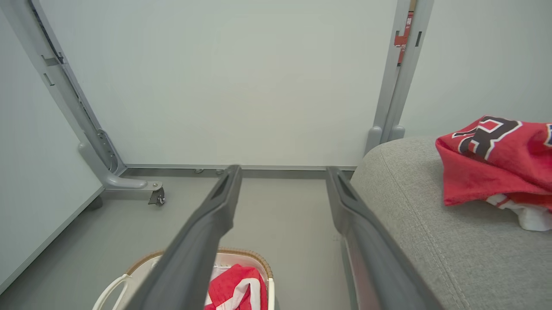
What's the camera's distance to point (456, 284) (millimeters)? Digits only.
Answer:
205
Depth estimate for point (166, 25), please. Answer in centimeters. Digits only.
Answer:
57.1
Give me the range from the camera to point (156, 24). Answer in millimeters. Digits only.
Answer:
572
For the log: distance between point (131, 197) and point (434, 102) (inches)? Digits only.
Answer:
44.6
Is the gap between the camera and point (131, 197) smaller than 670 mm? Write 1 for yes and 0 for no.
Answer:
0
